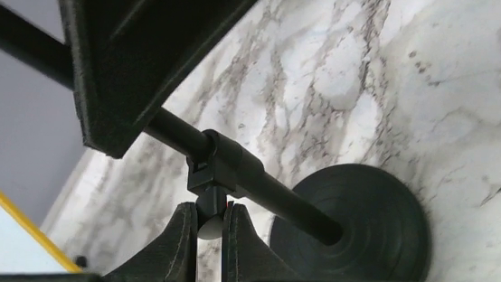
**Question:** The small knob located at <211, 221> — depth?
A: 13.5 centimetres
B: 28.3 centimetres
C: 6.4 centimetres
**Answer:** A

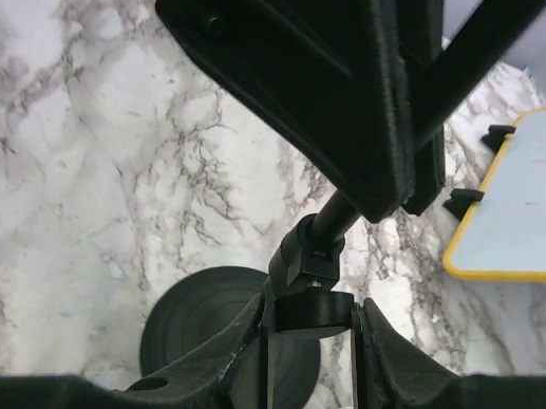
**Question:** The knob located at <311, 310> — depth?
A: 27.2 centimetres
B: 6.9 centimetres
C: 13.7 centimetres
D: 3.5 centimetres
**Answer:** C

